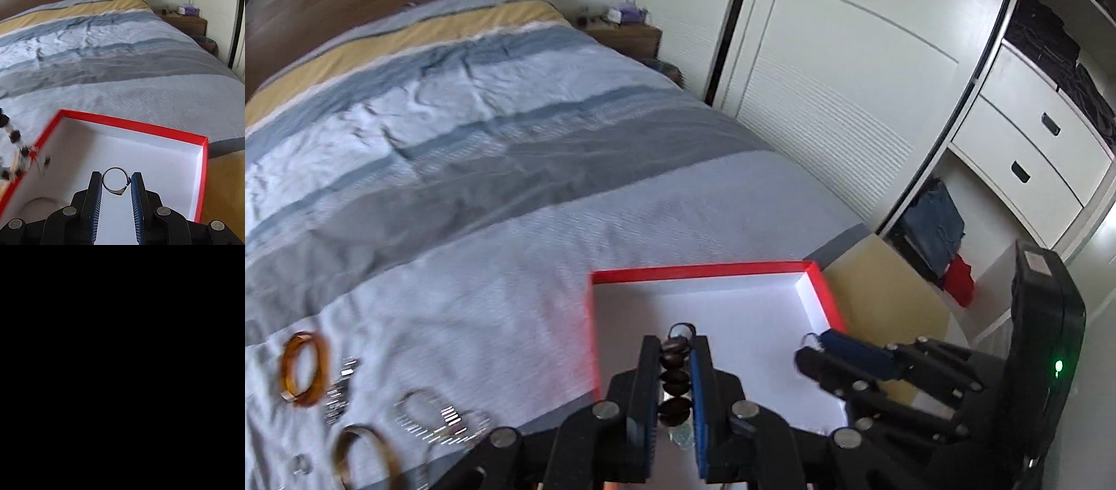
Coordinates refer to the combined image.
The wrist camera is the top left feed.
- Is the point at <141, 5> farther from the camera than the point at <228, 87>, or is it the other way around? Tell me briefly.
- The point at <141, 5> is further away.
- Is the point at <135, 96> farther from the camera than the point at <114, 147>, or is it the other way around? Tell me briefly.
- The point at <135, 96> is further away.
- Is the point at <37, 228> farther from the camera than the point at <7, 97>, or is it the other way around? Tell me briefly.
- The point at <7, 97> is further away.
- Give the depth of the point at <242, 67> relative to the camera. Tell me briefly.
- Roughly 40.9 inches from the viewpoint.
